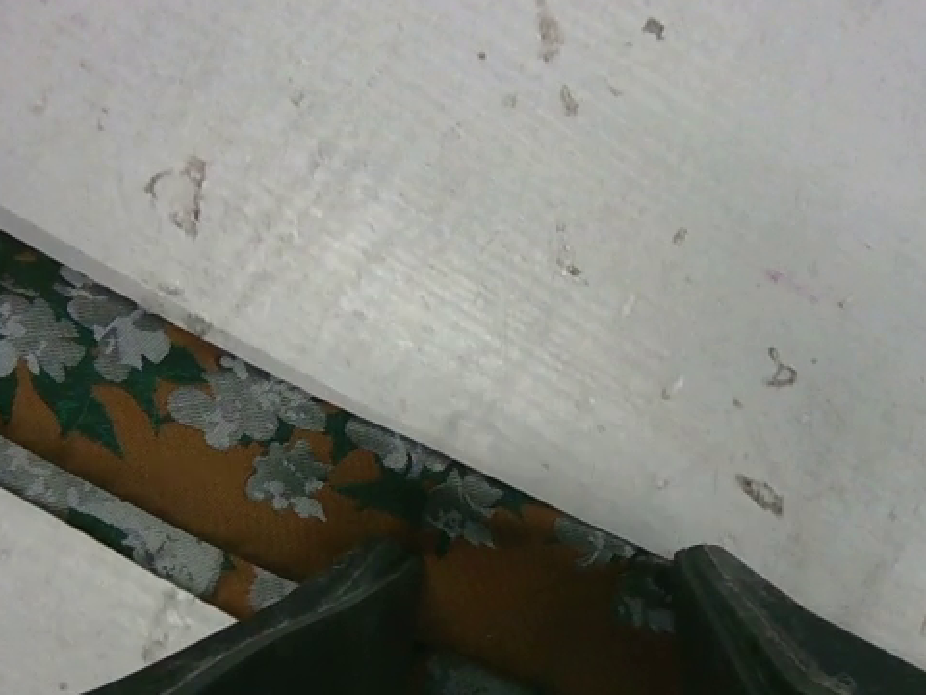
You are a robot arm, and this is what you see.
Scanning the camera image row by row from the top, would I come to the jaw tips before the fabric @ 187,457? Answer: No.
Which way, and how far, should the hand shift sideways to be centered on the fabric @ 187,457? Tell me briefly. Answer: 6.4 centimetres left, roughly.
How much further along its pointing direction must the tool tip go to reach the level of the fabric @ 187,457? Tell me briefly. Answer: About 1.5 centimetres, forward only.
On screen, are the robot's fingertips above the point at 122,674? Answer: Yes.
